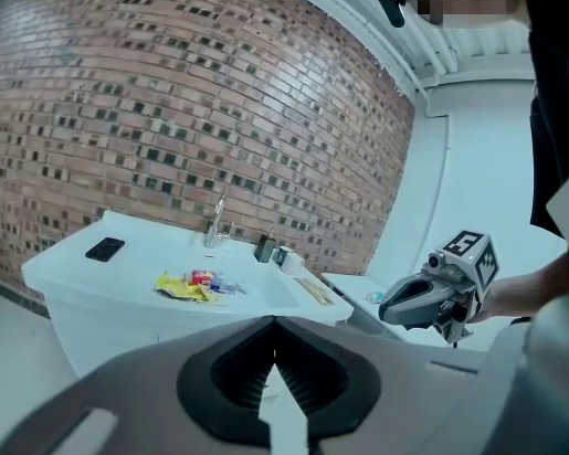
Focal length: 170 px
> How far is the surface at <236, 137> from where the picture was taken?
about 27.9 inches
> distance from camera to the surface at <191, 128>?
about 24.1 inches
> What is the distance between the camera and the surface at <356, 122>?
about 38.5 inches
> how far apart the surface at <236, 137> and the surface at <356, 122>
about 31.5 inches
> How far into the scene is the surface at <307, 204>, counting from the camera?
about 38.3 inches
